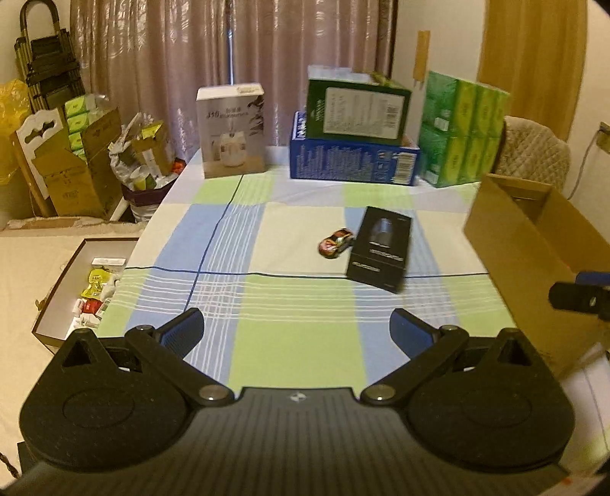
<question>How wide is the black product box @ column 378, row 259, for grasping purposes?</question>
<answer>75 mm</answer>
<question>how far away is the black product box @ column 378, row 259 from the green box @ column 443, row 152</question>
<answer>369 mm</answer>
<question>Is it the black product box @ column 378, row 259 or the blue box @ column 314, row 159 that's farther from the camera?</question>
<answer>the blue box</answer>
